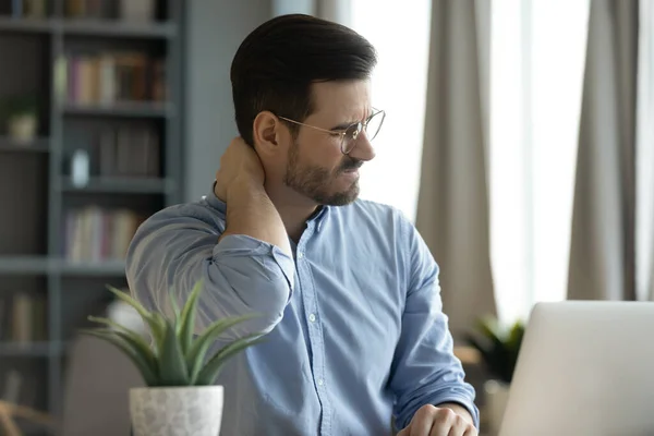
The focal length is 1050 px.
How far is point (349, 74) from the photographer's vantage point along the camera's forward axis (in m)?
1.75

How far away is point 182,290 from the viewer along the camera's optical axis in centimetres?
156

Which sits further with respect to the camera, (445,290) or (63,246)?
(63,246)

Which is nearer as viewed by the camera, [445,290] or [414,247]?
[414,247]

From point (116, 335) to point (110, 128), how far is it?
4867mm

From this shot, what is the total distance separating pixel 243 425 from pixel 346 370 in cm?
20

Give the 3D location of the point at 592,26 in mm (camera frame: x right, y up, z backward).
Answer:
(960, 692, -3783)

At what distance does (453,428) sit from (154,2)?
469cm

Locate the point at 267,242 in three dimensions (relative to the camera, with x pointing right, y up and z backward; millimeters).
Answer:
(-86, -35, -1509)

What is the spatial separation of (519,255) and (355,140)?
2.58 m

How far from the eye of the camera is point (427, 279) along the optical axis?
6.15 feet

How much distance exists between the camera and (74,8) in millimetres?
5664

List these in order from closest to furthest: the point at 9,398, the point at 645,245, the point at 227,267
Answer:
the point at 227,267
the point at 645,245
the point at 9,398

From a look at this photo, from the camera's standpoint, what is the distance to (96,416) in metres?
2.59

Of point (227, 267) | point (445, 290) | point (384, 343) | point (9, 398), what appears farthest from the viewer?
point (9, 398)

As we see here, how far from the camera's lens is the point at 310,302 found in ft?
5.76

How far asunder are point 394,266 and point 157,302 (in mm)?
425

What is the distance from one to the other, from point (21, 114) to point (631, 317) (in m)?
4.58

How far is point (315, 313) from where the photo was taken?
1753mm

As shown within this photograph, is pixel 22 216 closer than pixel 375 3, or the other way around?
pixel 375 3

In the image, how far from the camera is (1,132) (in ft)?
18.5

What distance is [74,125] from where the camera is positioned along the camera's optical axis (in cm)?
577

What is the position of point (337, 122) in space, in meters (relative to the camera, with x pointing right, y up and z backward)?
(0.02, 0.16, -1.76)
